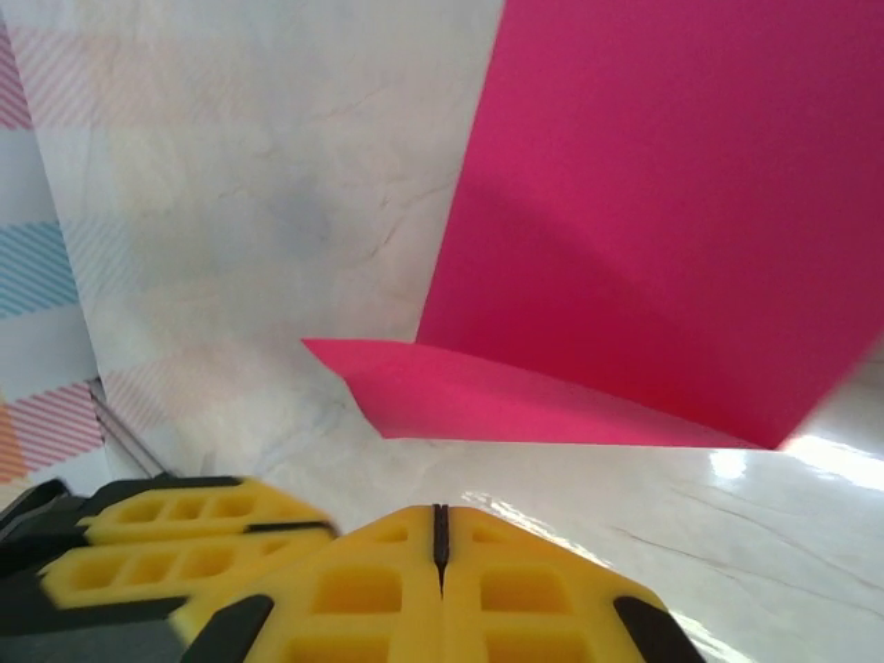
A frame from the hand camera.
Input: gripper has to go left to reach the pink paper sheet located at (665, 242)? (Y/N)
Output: N
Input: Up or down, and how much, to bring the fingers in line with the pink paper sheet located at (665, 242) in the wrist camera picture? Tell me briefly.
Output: You need 40 mm up.
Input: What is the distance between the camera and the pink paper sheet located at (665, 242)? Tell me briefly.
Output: 111 mm, roughly.
